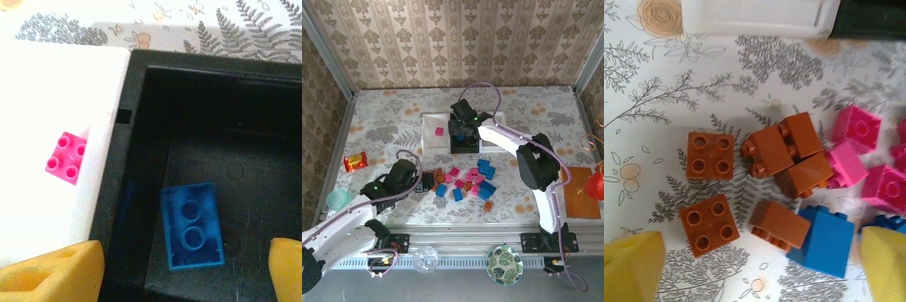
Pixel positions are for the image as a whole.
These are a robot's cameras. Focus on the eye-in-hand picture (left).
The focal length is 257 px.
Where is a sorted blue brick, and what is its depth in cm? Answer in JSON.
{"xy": [191, 224], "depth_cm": 15.4}
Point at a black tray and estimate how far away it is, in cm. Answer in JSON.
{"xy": [129, 129], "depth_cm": 11.3}
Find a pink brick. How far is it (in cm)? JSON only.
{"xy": [67, 156], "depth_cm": 17.6}
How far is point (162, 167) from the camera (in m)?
0.172
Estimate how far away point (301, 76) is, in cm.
10.9
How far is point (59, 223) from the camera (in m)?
0.189
